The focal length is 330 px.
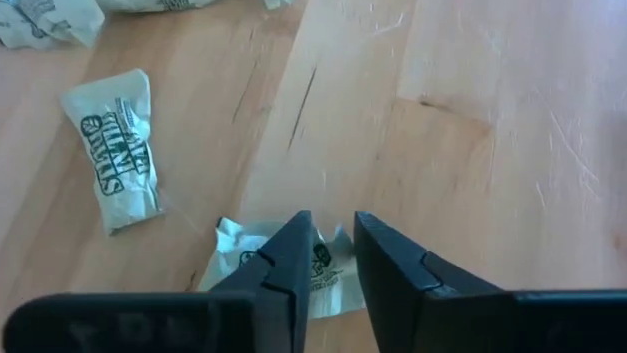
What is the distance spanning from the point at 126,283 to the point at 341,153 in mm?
86

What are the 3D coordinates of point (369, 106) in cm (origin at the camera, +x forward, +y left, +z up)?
(12.9, -2.2, 2.8)

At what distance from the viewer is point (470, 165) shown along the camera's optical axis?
0.13m

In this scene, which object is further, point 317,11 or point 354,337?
point 317,11

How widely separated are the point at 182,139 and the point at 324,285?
0.07 metres

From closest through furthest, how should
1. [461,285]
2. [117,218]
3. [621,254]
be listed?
1. [461,285]
2. [117,218]
3. [621,254]

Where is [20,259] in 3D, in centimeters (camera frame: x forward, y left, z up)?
(10.3, 9.5, -2.7)

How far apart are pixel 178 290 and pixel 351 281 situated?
5.7cm

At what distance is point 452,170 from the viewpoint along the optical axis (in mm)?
125

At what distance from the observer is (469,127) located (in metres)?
0.13

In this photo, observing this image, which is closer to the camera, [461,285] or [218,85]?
[461,285]

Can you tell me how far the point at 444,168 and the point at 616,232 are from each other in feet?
0.23

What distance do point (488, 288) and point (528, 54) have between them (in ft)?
0.41

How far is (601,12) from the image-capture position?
0.15m

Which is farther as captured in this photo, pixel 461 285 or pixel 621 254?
pixel 621 254

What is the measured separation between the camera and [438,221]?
0.12m

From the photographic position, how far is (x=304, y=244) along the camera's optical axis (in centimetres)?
8.0

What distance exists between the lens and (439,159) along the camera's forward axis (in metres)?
0.13

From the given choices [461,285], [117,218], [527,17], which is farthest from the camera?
[527,17]

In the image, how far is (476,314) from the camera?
0.151ft

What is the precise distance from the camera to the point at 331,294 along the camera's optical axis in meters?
0.11

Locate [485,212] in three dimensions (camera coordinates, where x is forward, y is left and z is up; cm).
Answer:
(12.2, -6.4, -1.3)

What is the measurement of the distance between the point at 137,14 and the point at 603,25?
207 millimetres
